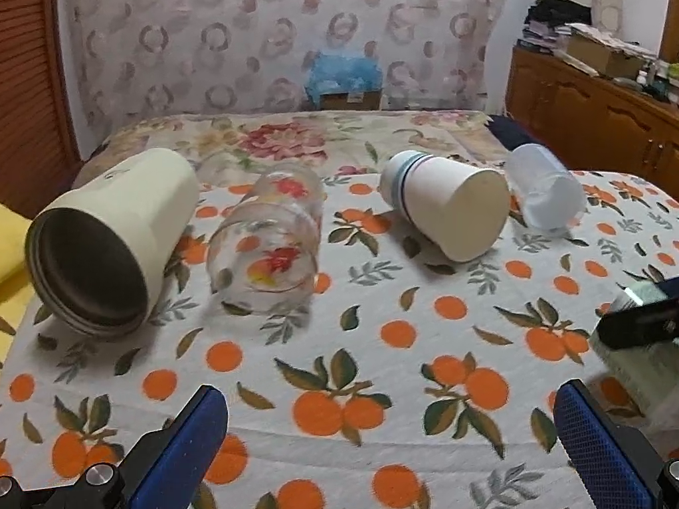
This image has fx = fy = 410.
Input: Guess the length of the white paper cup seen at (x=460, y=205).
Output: 9.9 centimetres or so.
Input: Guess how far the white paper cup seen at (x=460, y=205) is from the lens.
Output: The white paper cup seen at (x=460, y=205) sits about 26.5 centimetres away.
